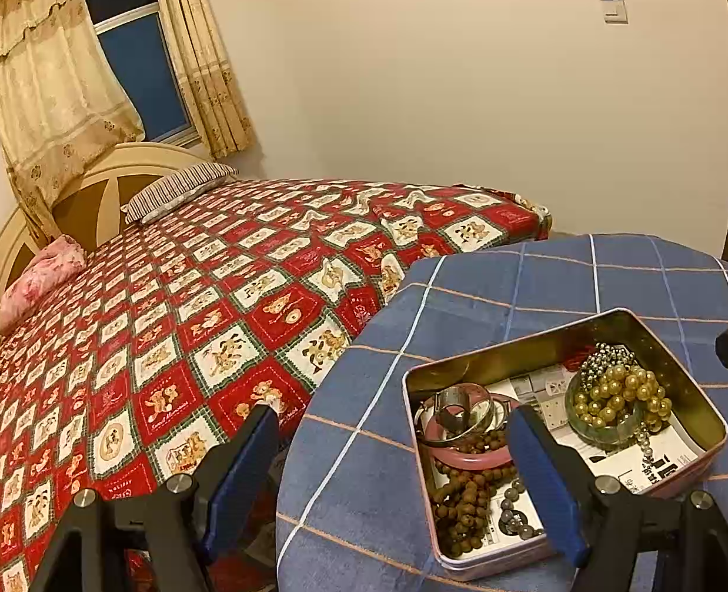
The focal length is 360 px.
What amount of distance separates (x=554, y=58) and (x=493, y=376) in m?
1.34

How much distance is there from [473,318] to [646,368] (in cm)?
17.9

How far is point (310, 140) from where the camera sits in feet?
7.94

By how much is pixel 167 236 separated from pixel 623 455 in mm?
1374

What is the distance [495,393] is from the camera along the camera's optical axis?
10.48 inches

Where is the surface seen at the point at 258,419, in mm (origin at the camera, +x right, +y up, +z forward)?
(-33, -38, 104)

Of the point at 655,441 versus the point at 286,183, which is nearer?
the point at 655,441

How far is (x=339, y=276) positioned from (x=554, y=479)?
433 millimetres

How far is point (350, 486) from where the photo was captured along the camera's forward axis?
0.23m

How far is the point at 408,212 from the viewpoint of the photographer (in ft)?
2.03

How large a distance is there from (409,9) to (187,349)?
169.9cm

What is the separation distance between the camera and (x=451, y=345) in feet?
1.09

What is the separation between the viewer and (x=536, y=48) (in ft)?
3.36

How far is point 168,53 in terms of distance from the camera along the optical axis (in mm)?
1639

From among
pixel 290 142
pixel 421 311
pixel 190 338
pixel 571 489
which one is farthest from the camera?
pixel 290 142

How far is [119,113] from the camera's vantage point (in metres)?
1.54

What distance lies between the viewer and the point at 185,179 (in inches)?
65.50

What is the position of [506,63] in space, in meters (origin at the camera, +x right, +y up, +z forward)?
(0.548, 0.948, 1.160)

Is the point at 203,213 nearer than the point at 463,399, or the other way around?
the point at 463,399

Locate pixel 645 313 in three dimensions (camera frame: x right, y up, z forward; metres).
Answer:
(0.286, -0.015, 0.287)

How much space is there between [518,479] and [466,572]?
8.3cm

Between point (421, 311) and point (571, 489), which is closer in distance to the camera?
point (571, 489)

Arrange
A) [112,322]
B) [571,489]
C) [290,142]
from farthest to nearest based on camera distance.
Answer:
[290,142] → [112,322] → [571,489]
